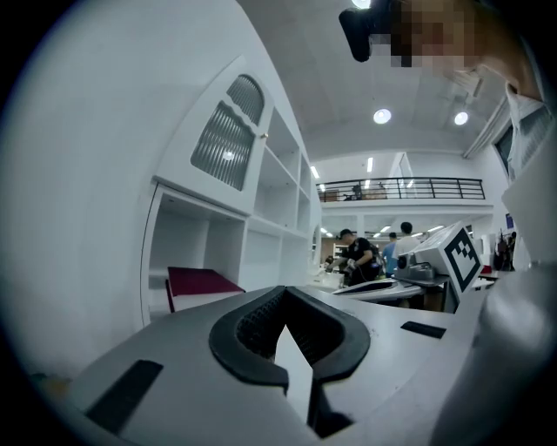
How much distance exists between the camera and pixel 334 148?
9.455 feet

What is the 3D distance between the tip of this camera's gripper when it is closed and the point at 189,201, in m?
0.292

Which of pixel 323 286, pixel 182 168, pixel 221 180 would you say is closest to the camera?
pixel 182 168

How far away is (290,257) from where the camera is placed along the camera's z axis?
1.064 metres

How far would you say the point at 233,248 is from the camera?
1.398ft

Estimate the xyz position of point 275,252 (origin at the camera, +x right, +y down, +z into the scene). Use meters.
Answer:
(-0.054, 0.248, 1.034)

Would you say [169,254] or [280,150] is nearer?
[169,254]

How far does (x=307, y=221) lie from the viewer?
1.033 metres

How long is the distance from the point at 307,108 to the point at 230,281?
3456 mm

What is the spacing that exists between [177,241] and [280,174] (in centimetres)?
61.5

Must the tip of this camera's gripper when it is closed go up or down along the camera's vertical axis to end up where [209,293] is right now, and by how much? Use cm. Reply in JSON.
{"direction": "down", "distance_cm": 9.1}

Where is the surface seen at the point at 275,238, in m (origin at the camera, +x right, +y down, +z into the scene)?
(-0.054, 0.135, 1.039)

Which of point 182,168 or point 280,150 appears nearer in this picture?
point 182,168

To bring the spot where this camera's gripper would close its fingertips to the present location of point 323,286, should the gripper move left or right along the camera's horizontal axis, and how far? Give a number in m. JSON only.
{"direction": "right", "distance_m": 0.486}

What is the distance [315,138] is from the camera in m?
3.024

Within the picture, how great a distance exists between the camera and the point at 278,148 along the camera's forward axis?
88.1cm

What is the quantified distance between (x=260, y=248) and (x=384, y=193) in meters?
3.983

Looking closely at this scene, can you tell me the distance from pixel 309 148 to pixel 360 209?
6.890ft

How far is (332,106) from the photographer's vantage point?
2227 mm

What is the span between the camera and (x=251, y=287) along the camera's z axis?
2.530 feet

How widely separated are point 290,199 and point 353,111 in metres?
3.133

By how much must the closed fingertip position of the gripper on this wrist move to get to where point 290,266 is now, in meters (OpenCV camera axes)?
(0.059, 0.325, 0.941)

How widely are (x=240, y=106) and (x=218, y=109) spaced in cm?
11.2

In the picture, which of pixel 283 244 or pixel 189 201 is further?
pixel 283 244

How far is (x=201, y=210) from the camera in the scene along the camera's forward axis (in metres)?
0.340

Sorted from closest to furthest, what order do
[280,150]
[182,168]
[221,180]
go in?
[182,168] → [221,180] → [280,150]

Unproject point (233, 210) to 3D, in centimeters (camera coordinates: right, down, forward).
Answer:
(-14.6, -3.3, 37.9)
